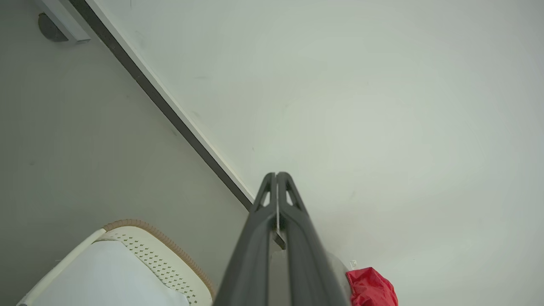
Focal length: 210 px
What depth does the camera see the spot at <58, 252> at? 36.0 centimeters
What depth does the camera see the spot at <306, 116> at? 65.3 centimeters
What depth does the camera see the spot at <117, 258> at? 38.1 centimeters
